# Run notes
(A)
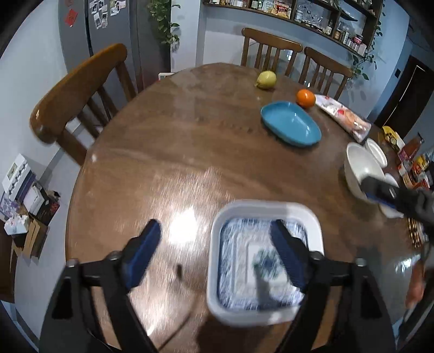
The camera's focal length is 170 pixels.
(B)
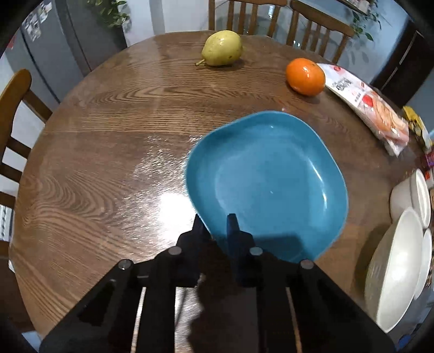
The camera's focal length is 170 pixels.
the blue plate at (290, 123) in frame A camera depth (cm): 34.8
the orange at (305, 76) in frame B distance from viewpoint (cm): 16.9
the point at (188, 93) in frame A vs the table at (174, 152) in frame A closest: table at (174, 152) in frame A
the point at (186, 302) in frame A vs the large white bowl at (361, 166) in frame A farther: large white bowl at (361, 166) in frame A
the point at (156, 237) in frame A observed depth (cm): 10.0
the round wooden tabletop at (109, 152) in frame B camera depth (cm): 15.3
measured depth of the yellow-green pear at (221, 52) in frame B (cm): 18.3
